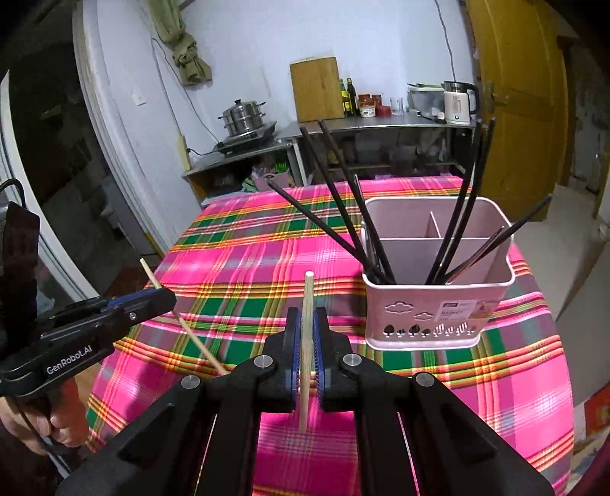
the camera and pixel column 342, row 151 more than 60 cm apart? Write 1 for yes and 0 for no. 1
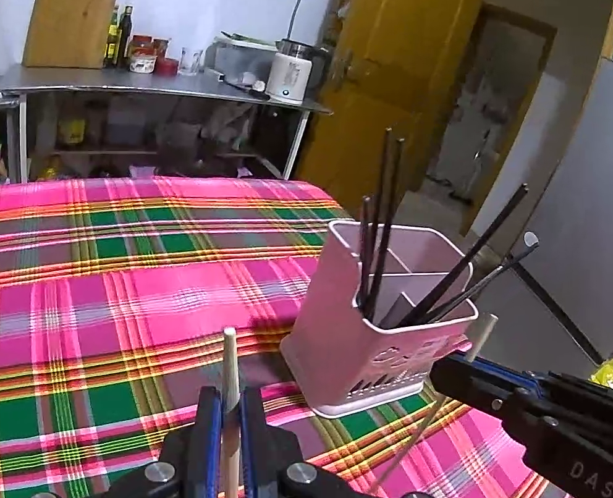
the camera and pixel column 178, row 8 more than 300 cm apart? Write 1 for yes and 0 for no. 0
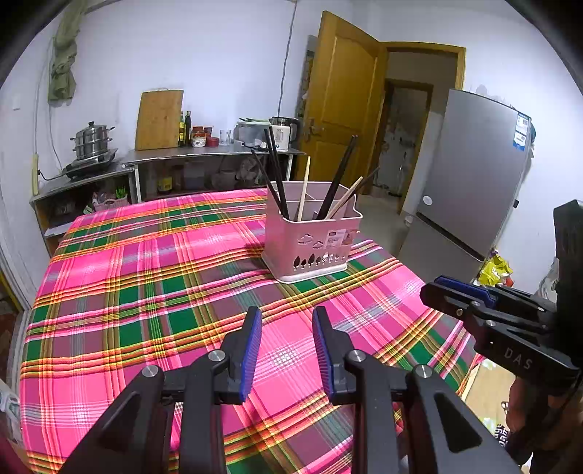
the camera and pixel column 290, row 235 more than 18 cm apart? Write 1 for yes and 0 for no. 1
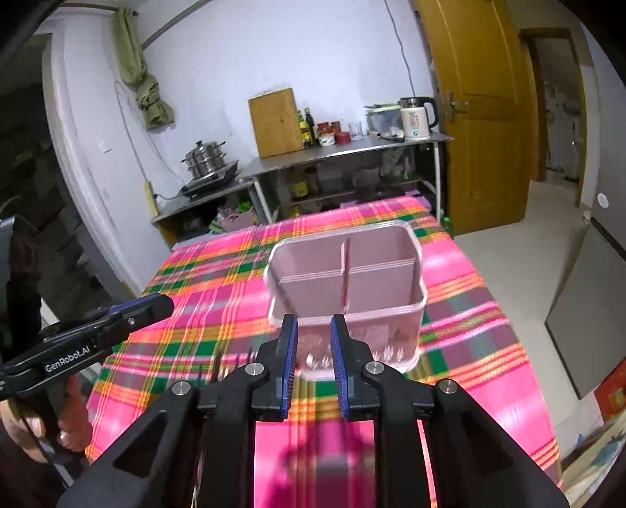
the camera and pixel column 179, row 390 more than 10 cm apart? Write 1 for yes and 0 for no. 0
